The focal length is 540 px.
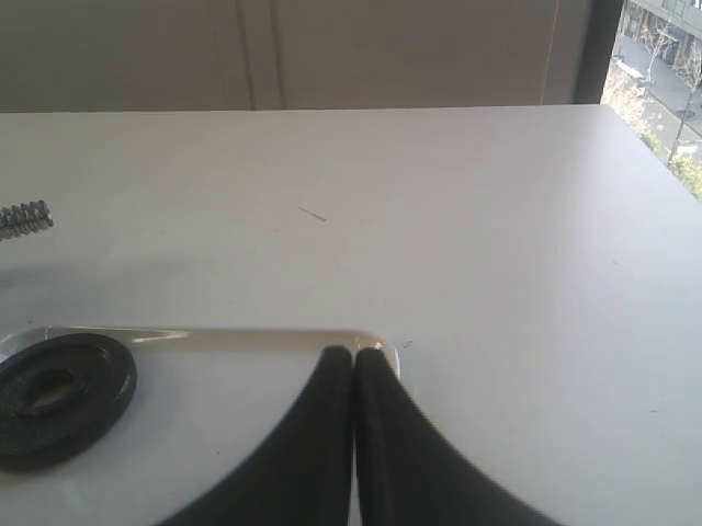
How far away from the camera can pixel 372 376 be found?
103 mm

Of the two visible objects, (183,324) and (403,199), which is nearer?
(183,324)

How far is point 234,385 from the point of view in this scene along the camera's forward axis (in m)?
0.35

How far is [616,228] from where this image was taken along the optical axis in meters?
0.48

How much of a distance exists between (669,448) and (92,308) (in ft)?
1.30

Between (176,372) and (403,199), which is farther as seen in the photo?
(403,199)

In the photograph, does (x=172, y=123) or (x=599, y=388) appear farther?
(x=172, y=123)

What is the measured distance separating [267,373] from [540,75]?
0.64 meters

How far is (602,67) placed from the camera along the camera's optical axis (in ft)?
2.60

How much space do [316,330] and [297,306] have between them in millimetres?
37

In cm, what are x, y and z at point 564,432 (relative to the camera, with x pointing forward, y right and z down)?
(30.9, 12.2, 11.0)

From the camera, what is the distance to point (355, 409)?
97 mm

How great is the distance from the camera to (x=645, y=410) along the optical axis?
1.049 feet

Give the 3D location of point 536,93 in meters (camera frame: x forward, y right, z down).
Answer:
(0.808, 0.278, -0.215)

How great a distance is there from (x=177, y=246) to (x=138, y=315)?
0.09 meters

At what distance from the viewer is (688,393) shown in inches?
12.93

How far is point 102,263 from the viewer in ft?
1.53

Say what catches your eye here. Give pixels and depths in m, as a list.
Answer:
- black plate (55, 398): 0.339 m
